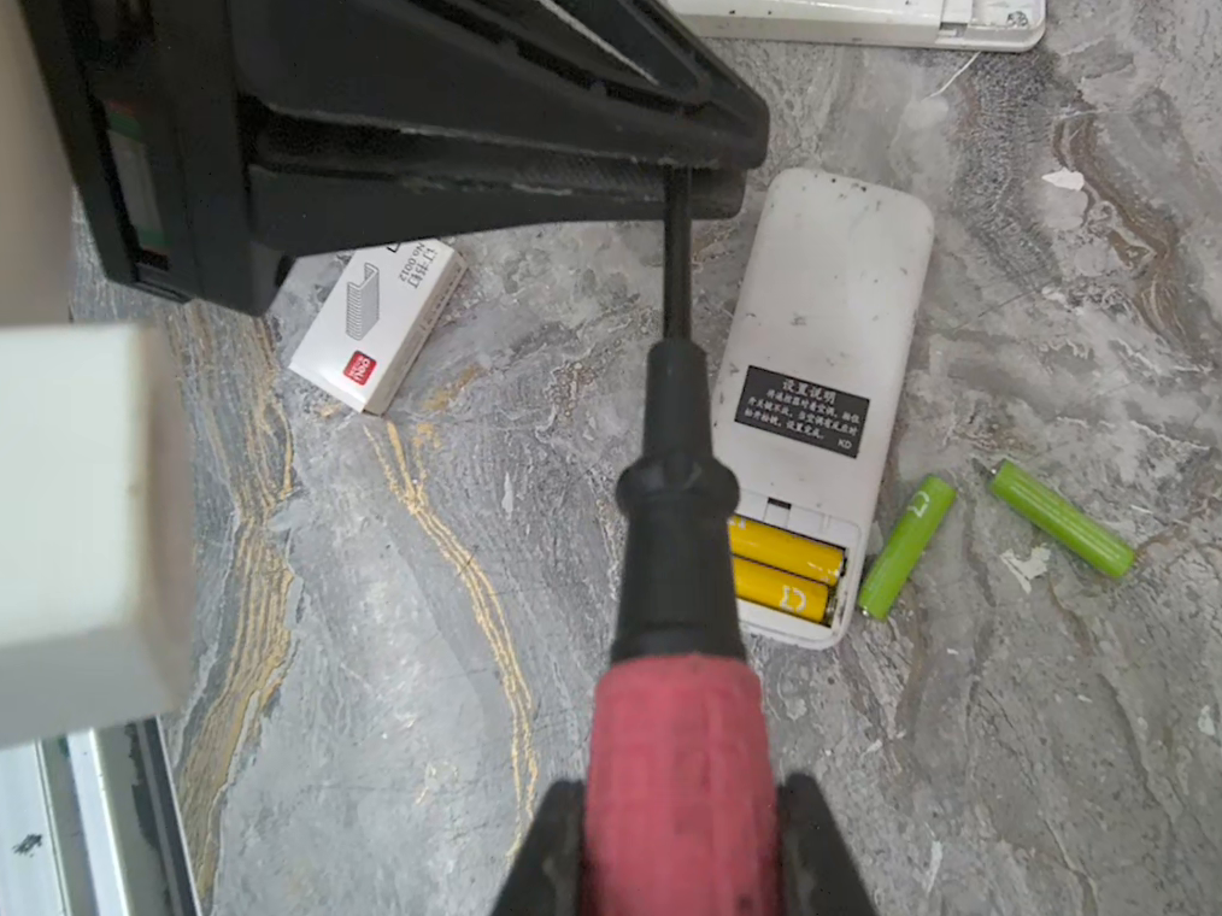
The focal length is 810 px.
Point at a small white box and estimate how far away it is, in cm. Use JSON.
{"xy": [382, 307], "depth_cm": 26.0}
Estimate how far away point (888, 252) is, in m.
0.249
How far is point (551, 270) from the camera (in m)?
0.275
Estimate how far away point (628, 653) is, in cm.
9.0
